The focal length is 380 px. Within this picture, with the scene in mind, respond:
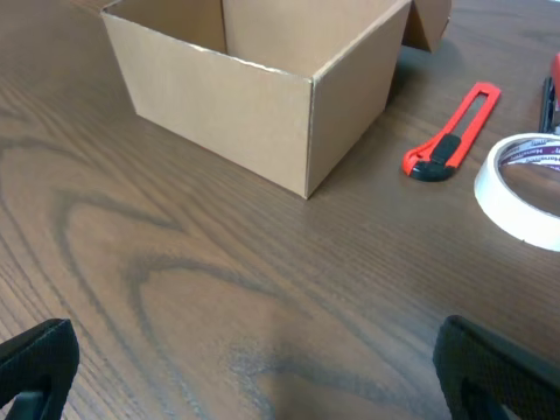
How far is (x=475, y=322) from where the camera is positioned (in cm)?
22.6

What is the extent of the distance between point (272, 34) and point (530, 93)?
0.248 meters

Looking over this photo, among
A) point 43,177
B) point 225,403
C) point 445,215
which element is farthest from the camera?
point 43,177

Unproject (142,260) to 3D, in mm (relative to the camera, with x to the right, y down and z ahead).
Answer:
(-93, 35, 252)

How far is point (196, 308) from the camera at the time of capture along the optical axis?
0.230m

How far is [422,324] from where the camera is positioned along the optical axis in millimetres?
224

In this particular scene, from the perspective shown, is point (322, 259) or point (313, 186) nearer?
point (322, 259)

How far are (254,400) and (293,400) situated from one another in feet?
0.066

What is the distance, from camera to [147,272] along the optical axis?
24.6 centimetres

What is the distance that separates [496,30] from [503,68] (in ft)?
0.268

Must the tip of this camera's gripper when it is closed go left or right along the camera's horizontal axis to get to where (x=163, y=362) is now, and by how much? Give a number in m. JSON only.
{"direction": "left", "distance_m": 0.059}

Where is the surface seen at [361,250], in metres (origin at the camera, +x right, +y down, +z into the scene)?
(0.054, 0.027, 0.257)

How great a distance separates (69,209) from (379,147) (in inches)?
9.99

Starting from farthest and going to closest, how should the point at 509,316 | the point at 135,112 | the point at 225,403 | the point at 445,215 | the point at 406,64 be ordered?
the point at 406,64, the point at 135,112, the point at 445,215, the point at 509,316, the point at 225,403

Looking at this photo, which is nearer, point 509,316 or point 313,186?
point 509,316

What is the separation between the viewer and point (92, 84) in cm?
39.0

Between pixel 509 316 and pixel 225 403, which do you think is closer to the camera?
pixel 225 403

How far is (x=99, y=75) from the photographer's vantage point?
401mm

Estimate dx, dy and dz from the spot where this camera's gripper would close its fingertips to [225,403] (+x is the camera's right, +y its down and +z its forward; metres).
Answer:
(-0.022, 0.067, 0.102)

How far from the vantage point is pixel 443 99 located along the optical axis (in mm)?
362

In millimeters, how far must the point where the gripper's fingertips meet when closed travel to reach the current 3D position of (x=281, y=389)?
123

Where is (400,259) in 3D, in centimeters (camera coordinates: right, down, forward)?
(7.8, 3.2, 25.2)

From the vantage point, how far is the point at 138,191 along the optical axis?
0.292 meters

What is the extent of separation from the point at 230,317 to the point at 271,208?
8.9 centimetres

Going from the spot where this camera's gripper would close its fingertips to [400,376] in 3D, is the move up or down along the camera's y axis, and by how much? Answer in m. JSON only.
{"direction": "down", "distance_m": 0.054}

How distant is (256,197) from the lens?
0.940 feet

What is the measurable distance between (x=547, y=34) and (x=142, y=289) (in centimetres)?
49.6
